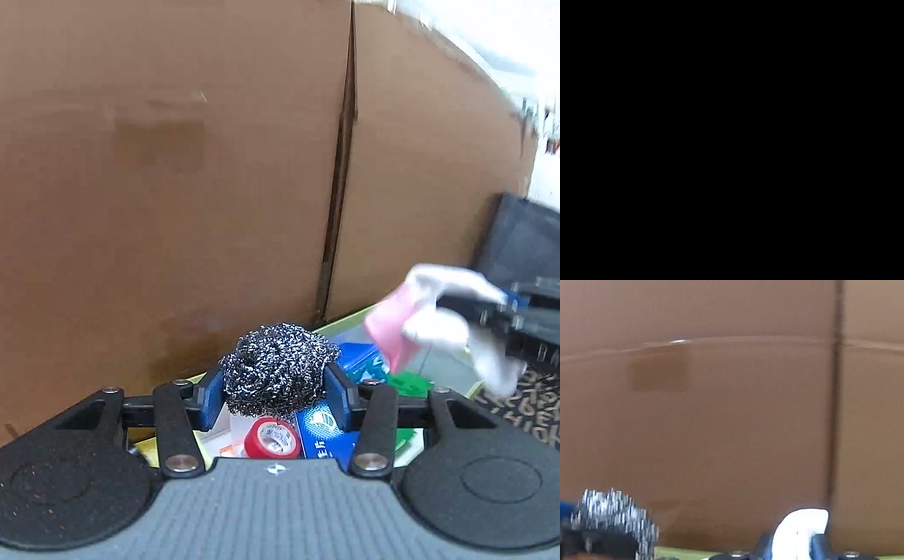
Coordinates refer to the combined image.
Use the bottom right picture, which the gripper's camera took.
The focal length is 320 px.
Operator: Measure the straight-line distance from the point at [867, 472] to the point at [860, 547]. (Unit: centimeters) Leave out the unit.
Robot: 7.2
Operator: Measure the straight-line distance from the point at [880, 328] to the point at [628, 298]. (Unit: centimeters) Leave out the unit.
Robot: 22.3
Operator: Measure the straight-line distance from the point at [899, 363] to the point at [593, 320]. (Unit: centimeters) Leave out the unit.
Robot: 28.4
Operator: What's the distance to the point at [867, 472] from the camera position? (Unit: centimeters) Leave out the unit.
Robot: 24.3
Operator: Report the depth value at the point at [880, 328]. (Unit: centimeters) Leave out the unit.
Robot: 22.3
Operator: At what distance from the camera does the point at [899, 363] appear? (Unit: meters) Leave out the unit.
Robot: 0.222
